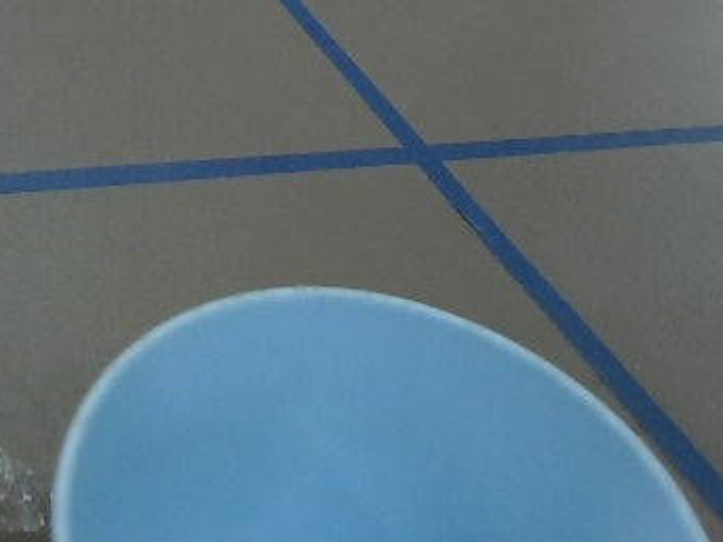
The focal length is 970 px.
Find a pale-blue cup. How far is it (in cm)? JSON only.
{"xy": [334, 498], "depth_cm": 15.4}
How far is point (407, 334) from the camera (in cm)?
13.8
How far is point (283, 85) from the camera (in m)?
0.368
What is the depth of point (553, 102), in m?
0.396
